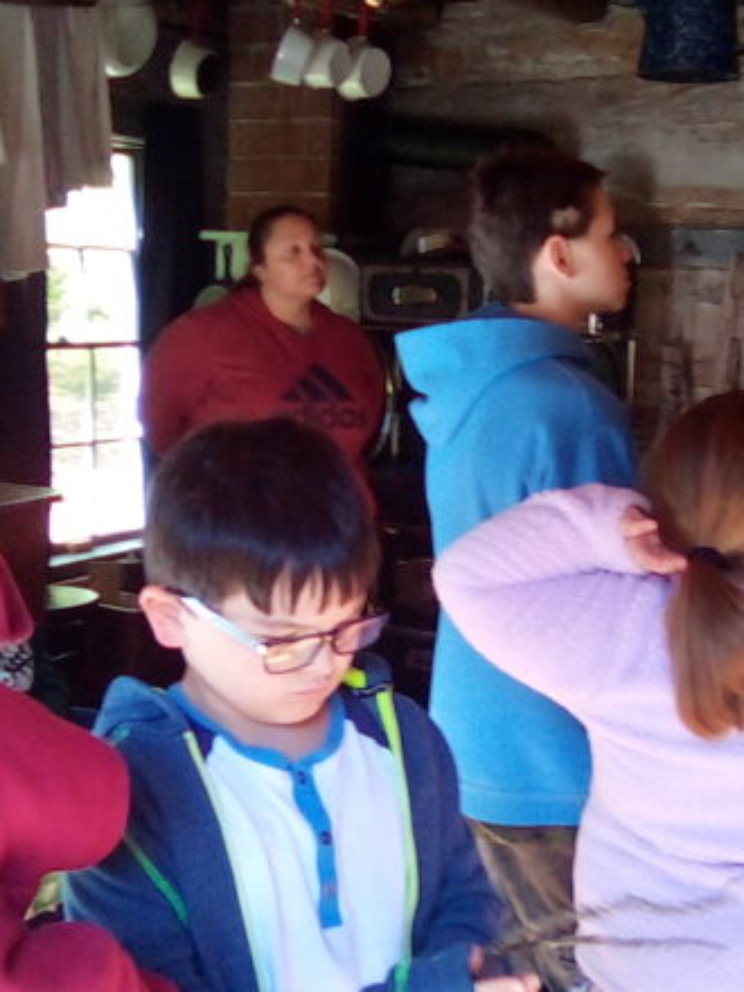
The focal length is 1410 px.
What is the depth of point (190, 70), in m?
4.277
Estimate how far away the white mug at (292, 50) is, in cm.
399.2
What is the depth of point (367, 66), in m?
4.176
